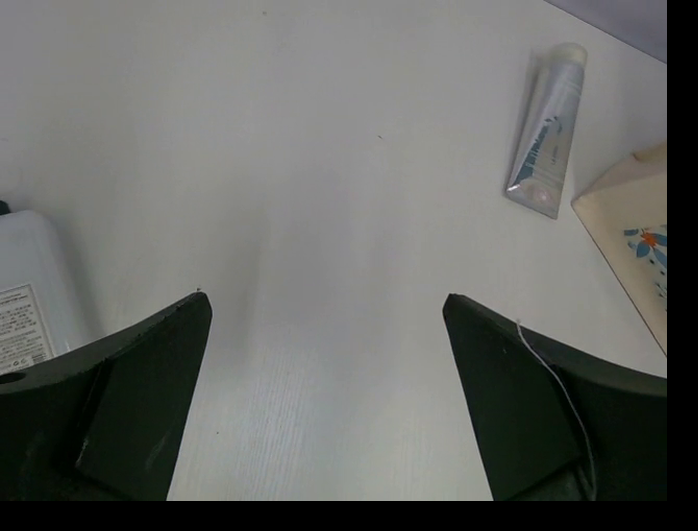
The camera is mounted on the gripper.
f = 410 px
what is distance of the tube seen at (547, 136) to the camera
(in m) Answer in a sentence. Seen from the camera, the tube seen at (547, 136) lies at a depth of 0.45 metres.
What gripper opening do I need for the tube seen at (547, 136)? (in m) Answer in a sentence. A gripper closing on the tube seen at (547, 136) needs an opening of about 0.06 metres.
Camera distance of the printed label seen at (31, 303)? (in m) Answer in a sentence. The printed label seen at (31, 303) appears at a camera distance of 0.25 metres.
